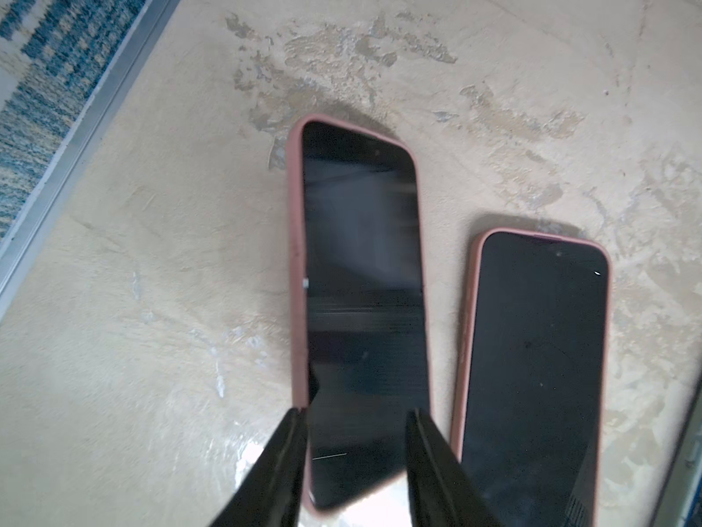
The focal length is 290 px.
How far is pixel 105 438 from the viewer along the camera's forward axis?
0.148 m

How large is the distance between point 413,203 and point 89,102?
180mm

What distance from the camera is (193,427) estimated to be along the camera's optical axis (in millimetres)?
150

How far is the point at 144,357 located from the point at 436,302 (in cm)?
15.0

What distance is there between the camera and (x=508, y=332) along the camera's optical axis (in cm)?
14.5

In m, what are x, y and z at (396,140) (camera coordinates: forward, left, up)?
(0.155, -0.024, 0.061)

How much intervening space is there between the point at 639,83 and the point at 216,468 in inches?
12.00

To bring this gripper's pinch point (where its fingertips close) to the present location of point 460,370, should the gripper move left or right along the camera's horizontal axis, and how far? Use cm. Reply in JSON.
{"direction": "right", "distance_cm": 5.3}

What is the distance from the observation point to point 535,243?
0.148m

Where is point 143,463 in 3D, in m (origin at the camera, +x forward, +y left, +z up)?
(0.148, 0.100, -0.091)

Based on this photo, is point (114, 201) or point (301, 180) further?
point (114, 201)

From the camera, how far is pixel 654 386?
15.6 centimetres

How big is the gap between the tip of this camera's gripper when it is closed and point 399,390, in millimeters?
47

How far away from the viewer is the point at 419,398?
0.468 ft

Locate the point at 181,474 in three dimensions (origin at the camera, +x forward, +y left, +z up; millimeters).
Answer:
(148, 82, -96)

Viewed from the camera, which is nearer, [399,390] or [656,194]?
[399,390]

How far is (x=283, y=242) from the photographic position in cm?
15.5

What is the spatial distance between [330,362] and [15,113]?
0.207 metres

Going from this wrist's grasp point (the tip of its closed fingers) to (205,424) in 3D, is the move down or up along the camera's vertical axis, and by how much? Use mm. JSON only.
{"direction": "down", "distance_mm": 26}

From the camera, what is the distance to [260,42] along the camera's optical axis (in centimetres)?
16.0

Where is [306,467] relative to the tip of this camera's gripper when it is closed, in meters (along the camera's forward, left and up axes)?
(0.022, 0.021, -0.027)

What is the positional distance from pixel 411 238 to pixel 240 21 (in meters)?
0.145

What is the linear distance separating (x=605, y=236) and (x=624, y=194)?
0.026m

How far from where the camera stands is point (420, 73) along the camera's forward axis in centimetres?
16.2
